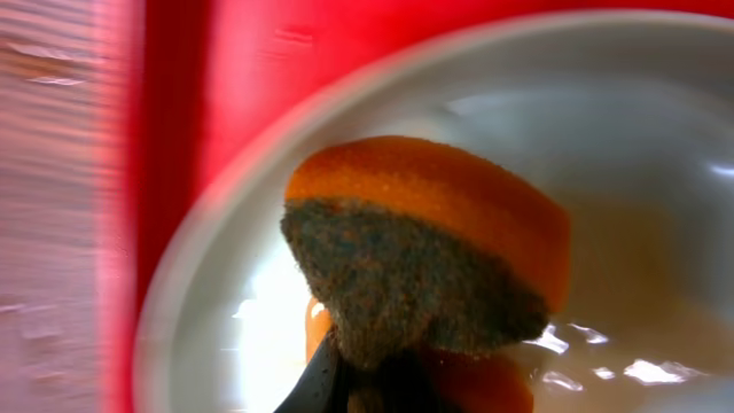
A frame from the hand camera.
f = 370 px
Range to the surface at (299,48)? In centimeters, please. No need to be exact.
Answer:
8 cm, roughly.
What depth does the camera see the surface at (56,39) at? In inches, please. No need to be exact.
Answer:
3 in.
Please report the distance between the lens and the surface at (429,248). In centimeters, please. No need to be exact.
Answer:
Approximately 8 cm.
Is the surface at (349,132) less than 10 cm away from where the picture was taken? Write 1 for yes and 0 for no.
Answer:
1
